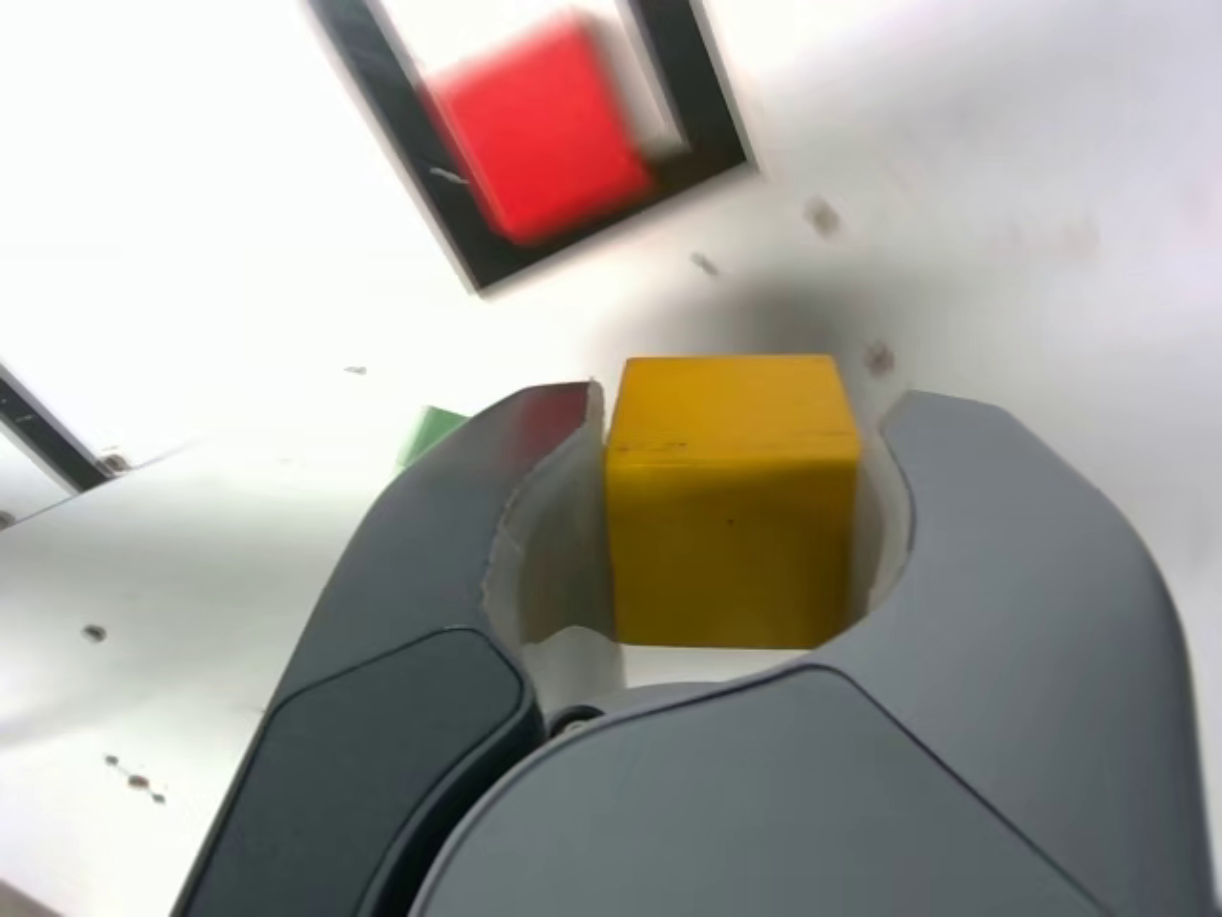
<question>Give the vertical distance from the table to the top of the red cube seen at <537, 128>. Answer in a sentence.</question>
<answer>Its top is 41 mm up.</answer>
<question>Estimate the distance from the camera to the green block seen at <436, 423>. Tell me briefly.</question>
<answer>Depth: 270 mm.</answer>
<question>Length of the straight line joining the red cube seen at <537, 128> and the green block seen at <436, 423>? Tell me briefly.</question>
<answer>About 120 mm.</answer>
